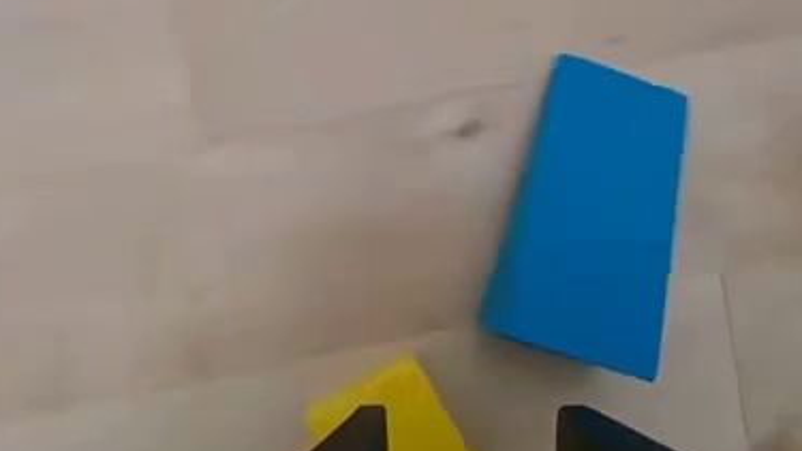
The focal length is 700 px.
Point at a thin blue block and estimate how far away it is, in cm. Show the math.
Pixel: (574, 304)
Opposite edges: (521, 191), (673, 237)
Apparent span = sqrt((673 - 521)^2 + (237 - 191)^2) = 159 px
Real span ≈ 3.0 cm
Distance = focal length * real span / apparent span = 700 * 3.0 / 159 = 13.2 cm
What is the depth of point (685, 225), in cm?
14.9
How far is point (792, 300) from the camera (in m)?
0.15
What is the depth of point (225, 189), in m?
0.14
